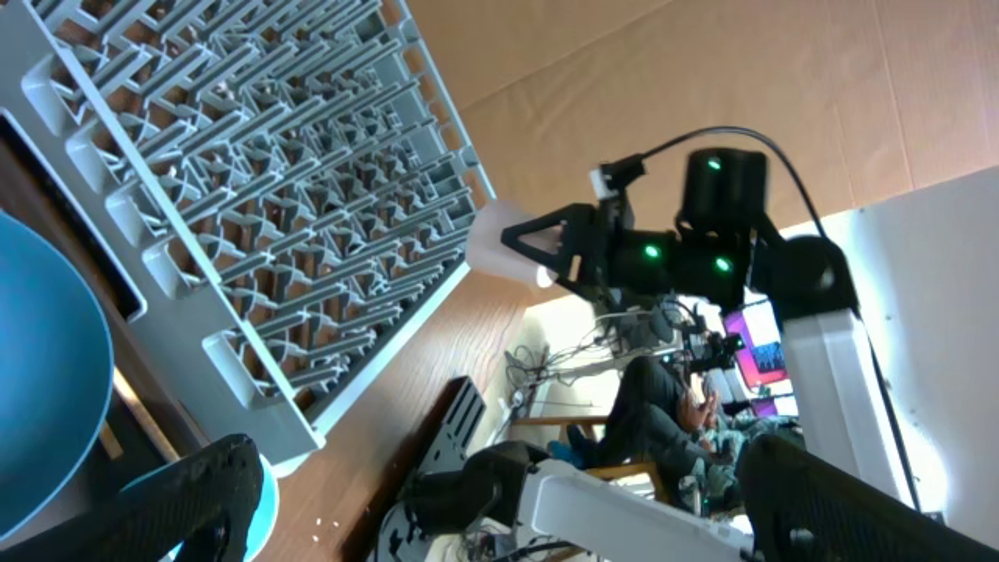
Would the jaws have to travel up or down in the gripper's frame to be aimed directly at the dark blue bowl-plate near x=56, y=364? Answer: down
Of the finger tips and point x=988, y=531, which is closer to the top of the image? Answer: the finger tips
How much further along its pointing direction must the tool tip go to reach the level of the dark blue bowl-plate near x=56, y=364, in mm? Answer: approx. 185 mm
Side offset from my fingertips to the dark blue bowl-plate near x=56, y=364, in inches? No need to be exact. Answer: left 11 in
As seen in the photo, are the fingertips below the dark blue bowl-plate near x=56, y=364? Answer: yes
